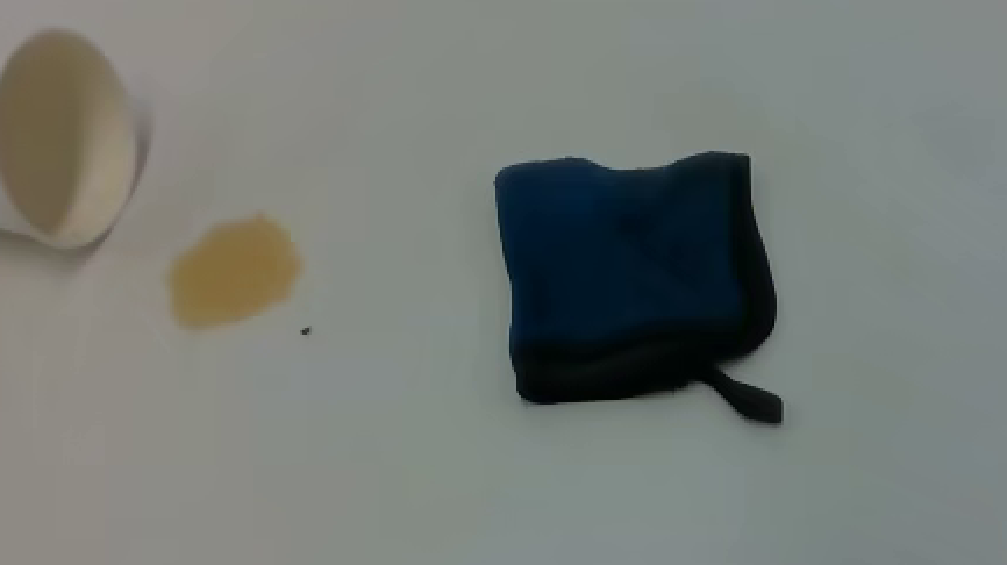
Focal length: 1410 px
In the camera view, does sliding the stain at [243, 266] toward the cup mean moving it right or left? Left.
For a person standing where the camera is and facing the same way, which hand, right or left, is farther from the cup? Right.
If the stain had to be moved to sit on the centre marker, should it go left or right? Right.
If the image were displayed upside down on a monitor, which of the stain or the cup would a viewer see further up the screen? The stain.
